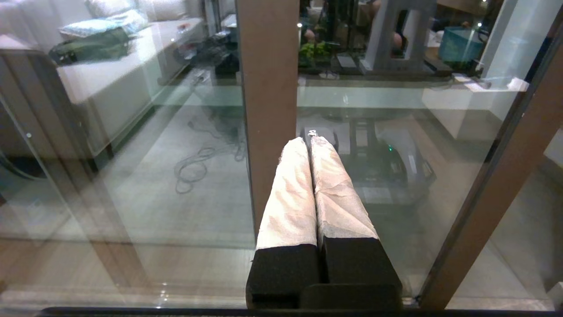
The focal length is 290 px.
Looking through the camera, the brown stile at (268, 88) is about 0.42 meters away.
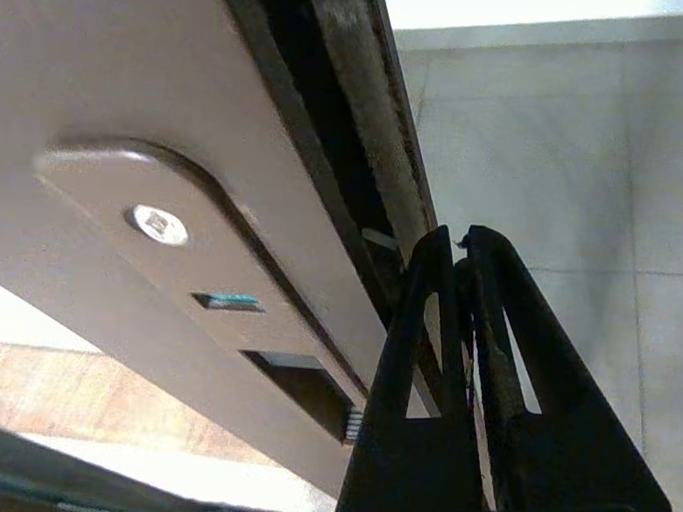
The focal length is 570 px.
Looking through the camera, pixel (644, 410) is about 1.15 meters away.
